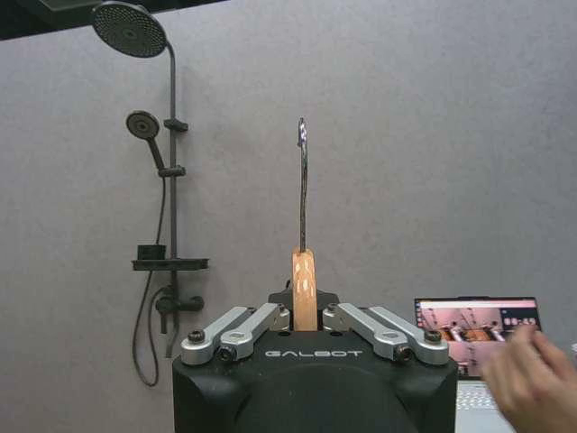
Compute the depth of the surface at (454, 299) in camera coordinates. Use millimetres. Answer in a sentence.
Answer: The camera sees the surface at (454, 299) at a depth of 1043 mm.
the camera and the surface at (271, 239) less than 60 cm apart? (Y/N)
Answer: N.
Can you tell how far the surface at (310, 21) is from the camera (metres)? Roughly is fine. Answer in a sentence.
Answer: In camera coordinates, the surface at (310, 21) has a depth of 1.36 m.
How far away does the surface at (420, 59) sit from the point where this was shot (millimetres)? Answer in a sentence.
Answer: The surface at (420, 59) appears at a camera distance of 1262 mm.
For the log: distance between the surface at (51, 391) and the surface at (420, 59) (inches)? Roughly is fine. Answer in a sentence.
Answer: The vector from the surface at (51, 391) to the surface at (420, 59) has a length of 79 in.
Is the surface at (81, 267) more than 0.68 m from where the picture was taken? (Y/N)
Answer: Y.
